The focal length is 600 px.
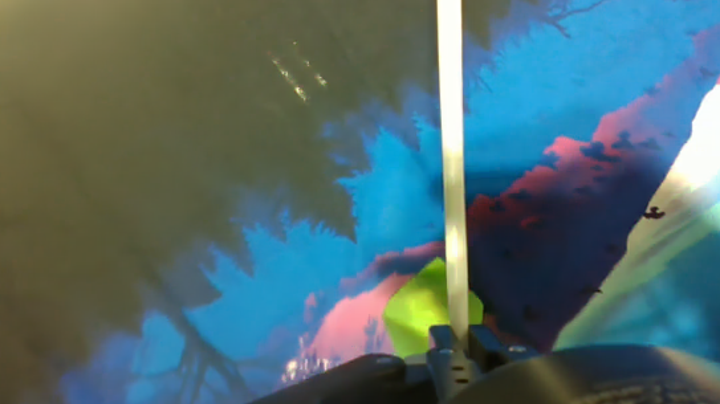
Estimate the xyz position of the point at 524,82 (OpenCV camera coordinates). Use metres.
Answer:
(0.127, -0.092, 0.464)

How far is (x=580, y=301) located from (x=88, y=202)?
1.324ft

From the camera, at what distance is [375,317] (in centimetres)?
49.2

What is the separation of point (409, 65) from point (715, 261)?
11.61 inches

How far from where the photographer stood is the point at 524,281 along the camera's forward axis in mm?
490

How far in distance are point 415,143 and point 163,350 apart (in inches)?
10.55

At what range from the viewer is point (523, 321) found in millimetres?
495

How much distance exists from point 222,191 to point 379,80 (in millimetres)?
152

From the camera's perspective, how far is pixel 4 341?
495 millimetres

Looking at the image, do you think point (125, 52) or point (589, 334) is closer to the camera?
point (125, 52)

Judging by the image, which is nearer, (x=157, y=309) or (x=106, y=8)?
(x=106, y=8)

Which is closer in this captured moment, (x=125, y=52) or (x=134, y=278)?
(x=125, y=52)

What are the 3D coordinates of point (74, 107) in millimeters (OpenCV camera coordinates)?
(-219, -72, 462)

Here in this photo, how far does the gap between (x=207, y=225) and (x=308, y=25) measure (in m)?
0.176

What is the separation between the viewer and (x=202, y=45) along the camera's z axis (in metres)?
0.455

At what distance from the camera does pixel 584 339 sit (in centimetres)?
49.9

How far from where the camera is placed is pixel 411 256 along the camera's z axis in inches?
19.04

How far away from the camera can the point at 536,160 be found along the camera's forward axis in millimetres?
473

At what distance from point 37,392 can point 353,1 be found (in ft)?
1.348

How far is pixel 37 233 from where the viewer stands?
480 millimetres

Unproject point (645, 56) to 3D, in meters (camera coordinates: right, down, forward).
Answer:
(0.219, -0.112, 0.462)
